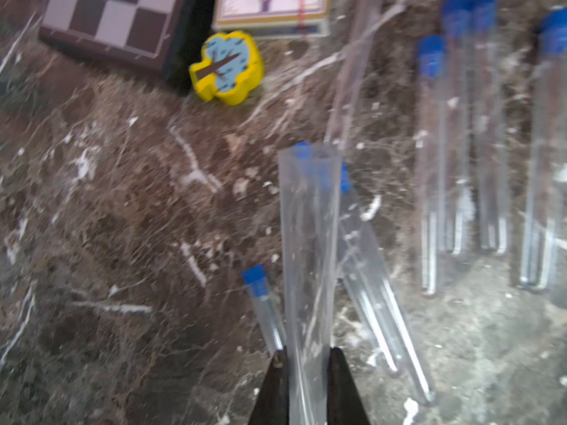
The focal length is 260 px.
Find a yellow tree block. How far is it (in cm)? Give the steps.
Pixel: (228, 73)
Edges: (200, 96), (252, 40)
Span in pixels = √((252 - 200)² + (96 - 40)²) = 76 px
Real span ≈ 5.7 cm
Distance = focal length · real span / span in pixels = 260 · 5.7 / 76 = 19.5 cm
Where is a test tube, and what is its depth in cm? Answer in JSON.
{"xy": [551, 113], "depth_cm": 16.4}
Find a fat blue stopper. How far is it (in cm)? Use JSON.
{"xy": [561, 20], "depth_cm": 15.4}
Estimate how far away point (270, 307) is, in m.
0.195
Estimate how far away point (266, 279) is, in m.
0.193
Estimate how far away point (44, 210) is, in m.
0.252
